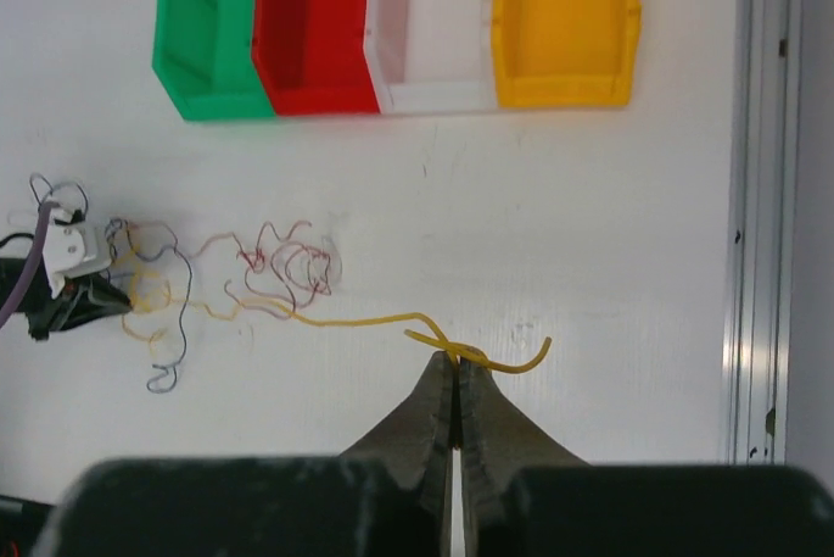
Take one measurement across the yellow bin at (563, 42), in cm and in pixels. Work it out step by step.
Actual span ≈ 11.9 cm
Opposite edges: (493, 53), (634, 53)
Span in the image = 634 - 493 = 141 px
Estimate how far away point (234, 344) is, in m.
0.595
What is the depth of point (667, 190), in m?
0.482
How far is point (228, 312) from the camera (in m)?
0.600
